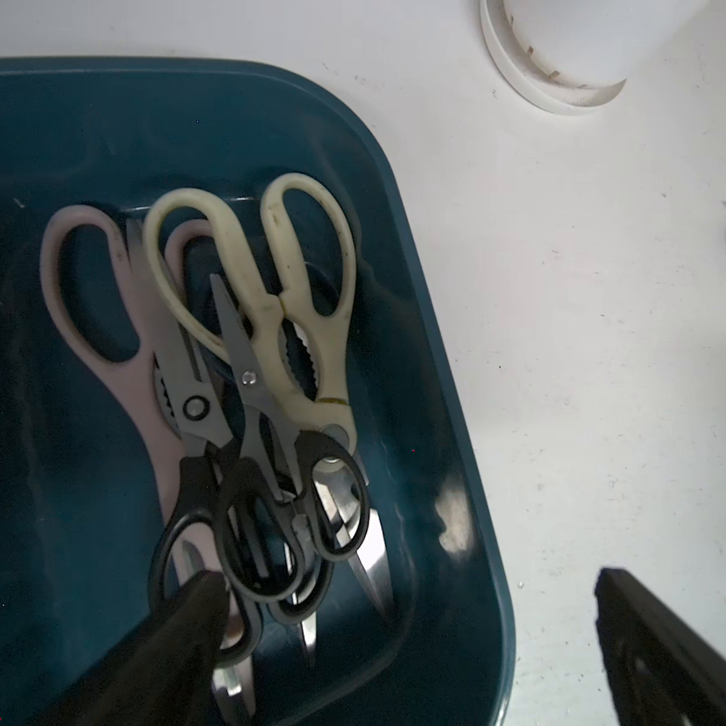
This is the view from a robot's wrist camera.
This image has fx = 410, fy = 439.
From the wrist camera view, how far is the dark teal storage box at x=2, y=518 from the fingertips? Approx. 15.1 centimetres.
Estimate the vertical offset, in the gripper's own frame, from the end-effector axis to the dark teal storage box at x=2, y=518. Down 2.4 centimetres.
